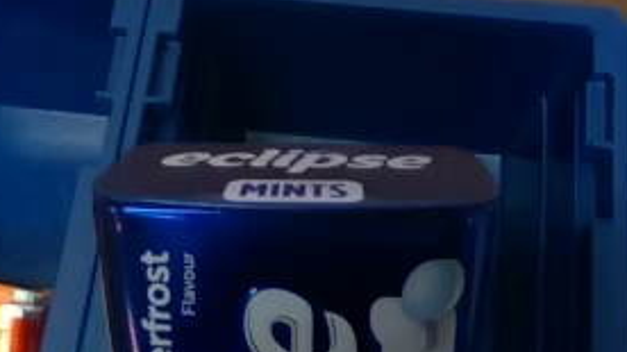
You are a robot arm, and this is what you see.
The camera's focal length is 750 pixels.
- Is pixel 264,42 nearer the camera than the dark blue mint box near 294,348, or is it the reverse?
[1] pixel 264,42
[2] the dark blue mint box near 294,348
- [2]
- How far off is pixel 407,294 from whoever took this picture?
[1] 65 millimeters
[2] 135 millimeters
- [1]
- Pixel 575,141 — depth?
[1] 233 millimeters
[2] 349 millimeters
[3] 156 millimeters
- [3]
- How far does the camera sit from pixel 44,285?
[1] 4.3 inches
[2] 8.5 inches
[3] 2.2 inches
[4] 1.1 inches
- [2]
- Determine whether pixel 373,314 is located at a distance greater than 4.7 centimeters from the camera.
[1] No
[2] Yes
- [2]
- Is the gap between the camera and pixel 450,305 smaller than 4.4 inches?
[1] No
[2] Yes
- [2]
